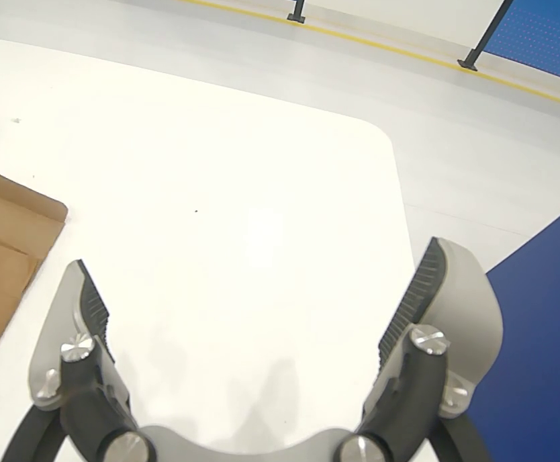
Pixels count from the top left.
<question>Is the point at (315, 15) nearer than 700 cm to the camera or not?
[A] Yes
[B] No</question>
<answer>[A]</answer>
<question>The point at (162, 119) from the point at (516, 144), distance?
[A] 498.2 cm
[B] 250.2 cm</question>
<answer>[B]</answer>
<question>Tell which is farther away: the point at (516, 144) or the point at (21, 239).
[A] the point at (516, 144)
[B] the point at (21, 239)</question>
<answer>[A]</answer>
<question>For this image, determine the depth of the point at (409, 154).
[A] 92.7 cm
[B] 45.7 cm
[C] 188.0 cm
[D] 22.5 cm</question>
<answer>[C]</answer>
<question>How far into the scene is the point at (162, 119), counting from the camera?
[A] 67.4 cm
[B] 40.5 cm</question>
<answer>[B]</answer>
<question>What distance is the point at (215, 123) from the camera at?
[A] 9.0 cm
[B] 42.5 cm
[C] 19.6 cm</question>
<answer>[B]</answer>
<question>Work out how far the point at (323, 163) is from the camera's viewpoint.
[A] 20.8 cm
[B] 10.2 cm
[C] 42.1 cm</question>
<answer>[C]</answer>
